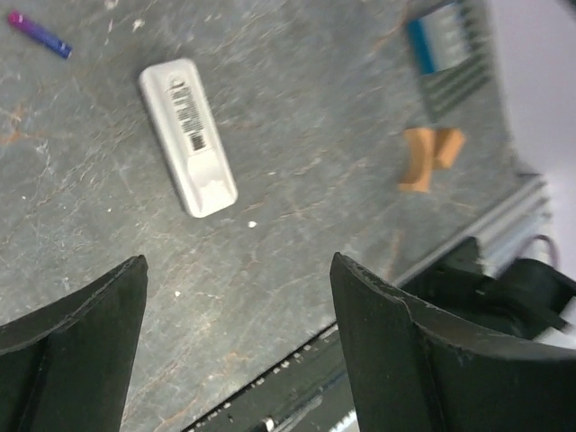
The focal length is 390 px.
sideways move needed to align with the purple-blue battery? Use inches. Digits only. Positive means left. 6.2
What is the projected distance from the fingertips to the purple-blue battery along the approach direction? Use inches. Digits only. 8.0
